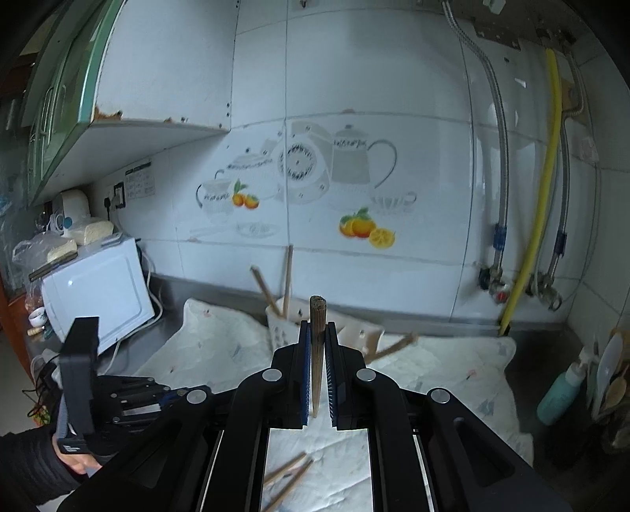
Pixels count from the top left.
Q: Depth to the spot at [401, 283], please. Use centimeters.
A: Around 42.4 cm.
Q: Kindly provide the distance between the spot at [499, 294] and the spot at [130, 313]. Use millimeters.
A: Around 829 mm.
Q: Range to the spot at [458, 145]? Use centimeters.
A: Around 30.8 cm.
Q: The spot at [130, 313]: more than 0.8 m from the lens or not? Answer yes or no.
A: No.
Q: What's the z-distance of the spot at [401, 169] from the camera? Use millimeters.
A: Around 356 mm.
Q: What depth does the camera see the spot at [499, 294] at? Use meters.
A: Around 0.301 m.
